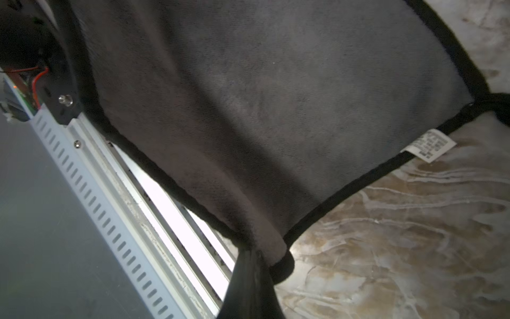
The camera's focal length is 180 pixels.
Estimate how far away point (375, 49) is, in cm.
14.2
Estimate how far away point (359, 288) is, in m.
0.16
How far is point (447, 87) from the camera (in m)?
0.14
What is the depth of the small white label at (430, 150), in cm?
13.3
